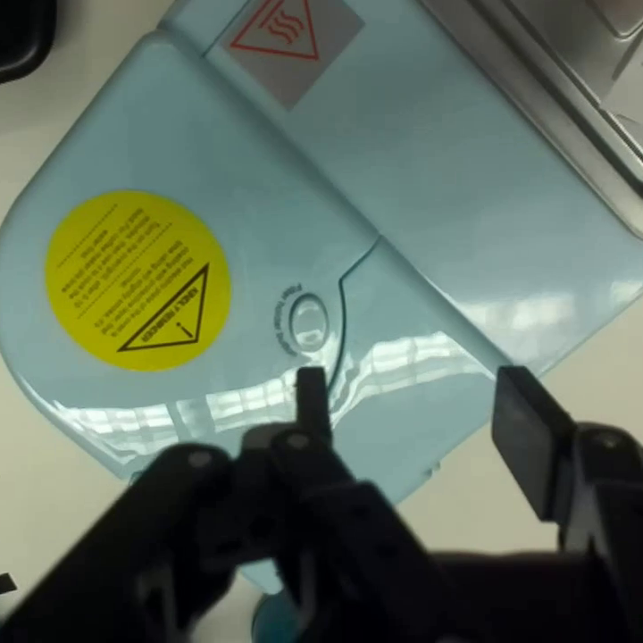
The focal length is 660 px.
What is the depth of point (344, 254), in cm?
21.8
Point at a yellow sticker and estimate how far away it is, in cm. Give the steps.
Location: (136, 260)
Edge pixels: (46, 281), (229, 281)
Span in pixels = 229 - 46 = 183 px
Real span ≈ 6.4 cm
Distance = focal length × real span / span in pixels = 660 × 6.4 / 183 = 23.1 cm
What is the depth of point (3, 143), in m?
0.41
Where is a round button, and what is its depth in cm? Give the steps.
Location: (306, 318)
Edge pixels: (308, 294), (308, 351)
Span in pixels = 351 - 294 = 57 px
Real span ≈ 2.0 cm
Distance = focal length × real span / span in pixels = 660 × 2.0 / 57 = 23.2 cm
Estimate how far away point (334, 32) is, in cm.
20.0
